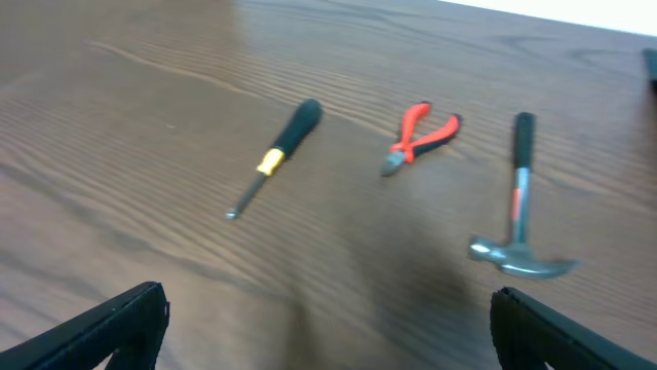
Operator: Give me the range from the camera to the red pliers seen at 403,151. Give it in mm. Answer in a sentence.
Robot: The distance between the camera and the red pliers seen at 403,151 comes out to 300mm.
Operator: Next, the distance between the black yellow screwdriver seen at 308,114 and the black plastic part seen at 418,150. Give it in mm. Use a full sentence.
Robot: The straight-line distance between the black yellow screwdriver seen at 308,114 and the black plastic part seen at 418,150 is 109mm.
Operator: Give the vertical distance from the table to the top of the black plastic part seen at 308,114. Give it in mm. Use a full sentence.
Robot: The top of the black plastic part seen at 308,114 is 21mm above the table.
